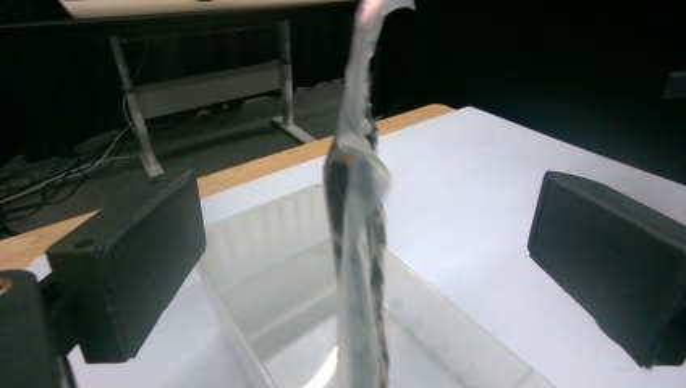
What is the depth value of the spot at pixel (227, 178), in m?
0.485 m
How much distance separates the camera from the tub at (267, 267), in m?
0.291 m
